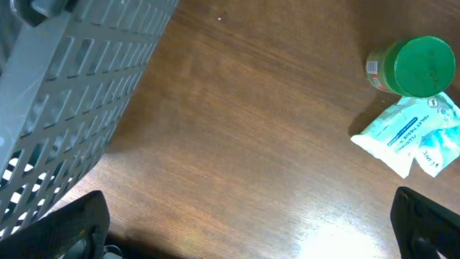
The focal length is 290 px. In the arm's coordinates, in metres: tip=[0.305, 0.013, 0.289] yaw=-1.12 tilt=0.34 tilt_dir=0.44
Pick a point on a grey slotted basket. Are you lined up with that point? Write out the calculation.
Grey slotted basket: at (80, 56)
Where the gripper would land: (251, 103)
Offset right in the image ≈ -0.108 m
Offset up in the image ≈ 0.052 m
Image right, in the arm's axes = (cos(yaw), sin(yaw)) = (cos(-1.12), sin(-1.12)) = (0.436, -0.900)
Image up, in the arm's axes = (-sin(yaw), cos(yaw)) = (0.900, 0.436)
Move = offset right × image right + offset up × image up = -0.108 × (0.436, -0.900) + 0.052 × (0.900, 0.436) = (0.000, 0.120) m
New position = tip + move = (0.305, 0.013) + (0.000, 0.120) = (0.305, 0.133) m
Length of the move = √(0.000² + 0.120²) = 0.120 m
Lined up (within 0.02 m)? 0.120 ≥ 0.02, so no
